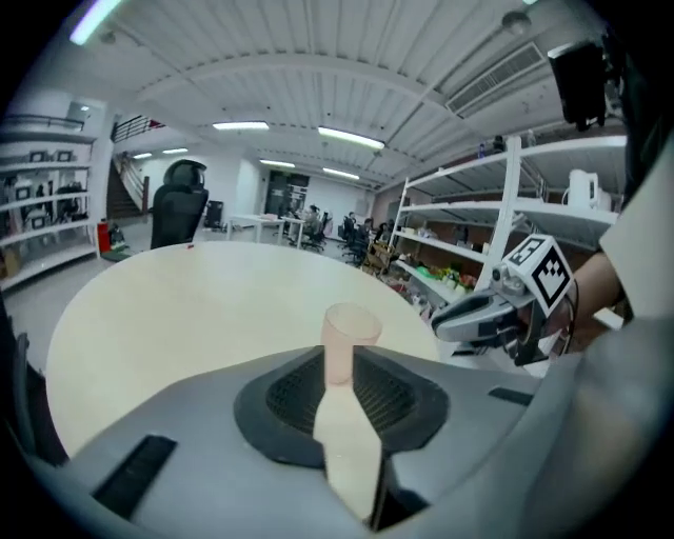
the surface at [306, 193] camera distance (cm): 500
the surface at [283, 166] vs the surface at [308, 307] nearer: surface at [308, 307]
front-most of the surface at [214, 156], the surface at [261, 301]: surface at [261, 301]
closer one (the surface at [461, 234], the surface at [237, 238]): surface at [461, 234]
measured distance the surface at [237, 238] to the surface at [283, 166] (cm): 290
